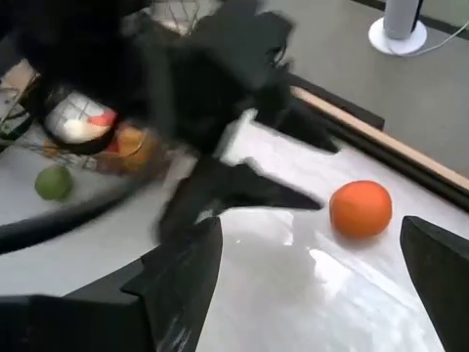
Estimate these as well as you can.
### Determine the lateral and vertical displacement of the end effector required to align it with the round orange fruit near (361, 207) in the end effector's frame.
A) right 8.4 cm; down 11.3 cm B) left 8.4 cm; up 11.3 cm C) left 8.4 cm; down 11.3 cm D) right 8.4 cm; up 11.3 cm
A

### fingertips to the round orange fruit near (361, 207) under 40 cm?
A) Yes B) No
A

